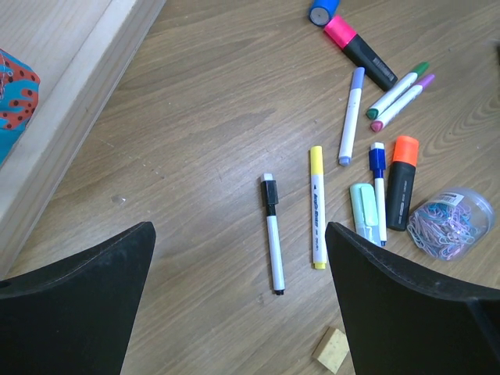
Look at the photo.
I need the approach-axis distance from the fingertips to the yellow marker at x=320, y=257. Say it as you would aloud. Six centimetres
What forward advance puts the fingertips level with the blue-capped pen at x=377, y=150? Say it as you would aloud. Sixteen centimetres
can u tell if the yellow marker at x=320, y=257 is left or right of gripper Right
Which is closest to the pincers, the tan eraser cube or the pale wooden tray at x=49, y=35? The tan eraser cube
